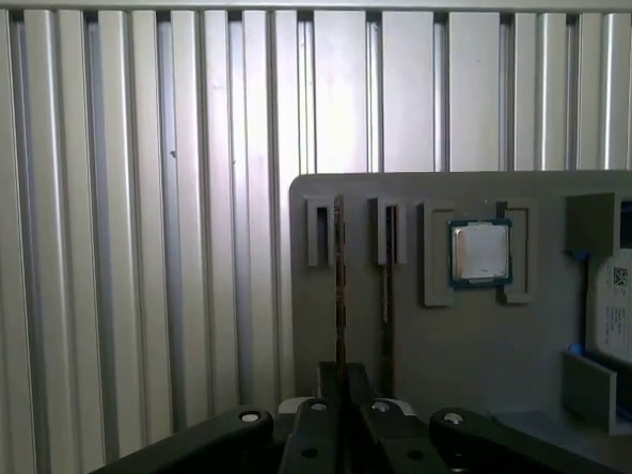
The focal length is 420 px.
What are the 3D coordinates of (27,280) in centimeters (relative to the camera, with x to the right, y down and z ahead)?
(-16.5, 2.5, 23.6)

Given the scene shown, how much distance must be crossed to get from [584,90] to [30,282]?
343 millimetres

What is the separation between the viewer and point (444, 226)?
23.2cm

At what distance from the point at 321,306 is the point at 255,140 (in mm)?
102

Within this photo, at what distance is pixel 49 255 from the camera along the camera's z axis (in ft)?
0.774

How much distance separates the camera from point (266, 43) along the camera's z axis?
0.240 metres

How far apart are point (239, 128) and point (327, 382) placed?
0.158 metres

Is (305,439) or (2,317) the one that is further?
(2,317)

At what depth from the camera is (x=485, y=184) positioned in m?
0.241

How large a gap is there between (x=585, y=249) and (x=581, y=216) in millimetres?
18

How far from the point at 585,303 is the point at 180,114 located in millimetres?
260

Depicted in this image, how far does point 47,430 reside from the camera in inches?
9.49

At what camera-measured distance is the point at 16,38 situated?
233 mm

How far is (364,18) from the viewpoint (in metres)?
0.242

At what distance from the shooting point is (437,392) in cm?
24.5

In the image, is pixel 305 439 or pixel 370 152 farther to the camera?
pixel 370 152

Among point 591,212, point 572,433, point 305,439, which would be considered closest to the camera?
point 305,439

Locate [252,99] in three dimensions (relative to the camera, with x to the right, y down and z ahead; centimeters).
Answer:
(-3.6, -7.8, 24.0)

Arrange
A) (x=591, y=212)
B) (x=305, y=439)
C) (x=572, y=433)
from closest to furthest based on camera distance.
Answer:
(x=305, y=439), (x=591, y=212), (x=572, y=433)

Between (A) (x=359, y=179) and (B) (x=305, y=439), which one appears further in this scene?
(A) (x=359, y=179)

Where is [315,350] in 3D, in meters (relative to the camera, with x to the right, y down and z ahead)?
(0.000, 0.065, 0.240)

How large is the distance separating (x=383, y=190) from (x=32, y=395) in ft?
0.771

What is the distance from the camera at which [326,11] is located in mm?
241
